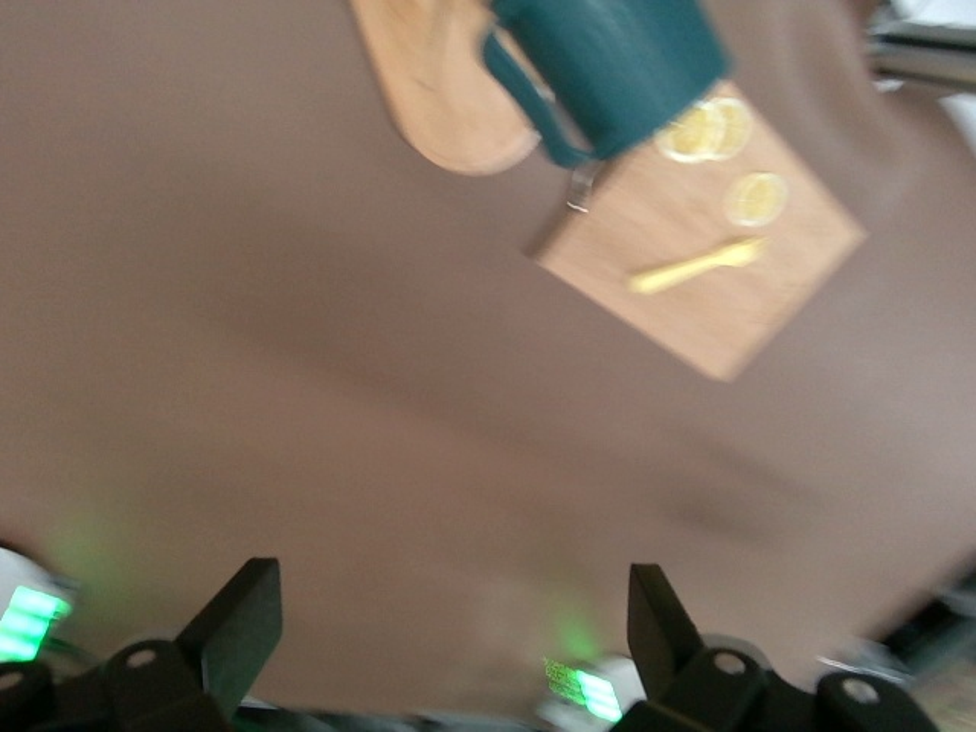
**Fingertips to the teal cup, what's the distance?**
23.4cm

